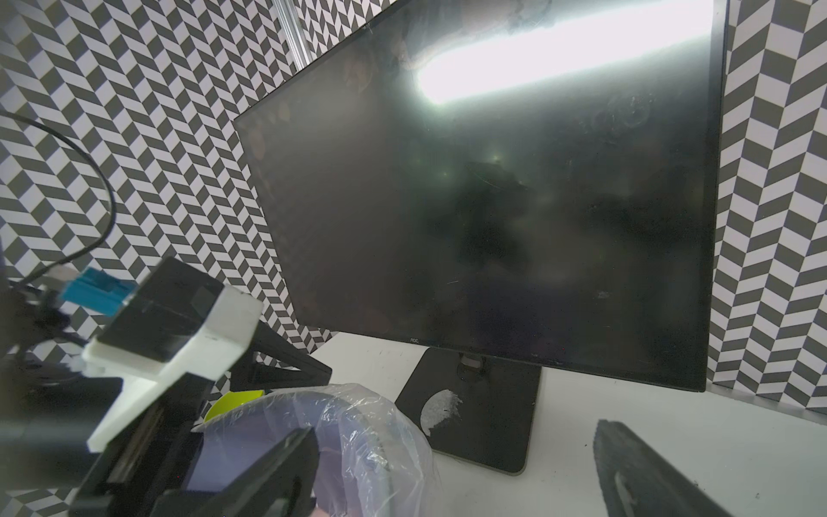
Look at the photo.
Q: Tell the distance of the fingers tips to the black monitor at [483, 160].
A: The black monitor at [483, 160] is located 232 mm from the end effector's fingertips.
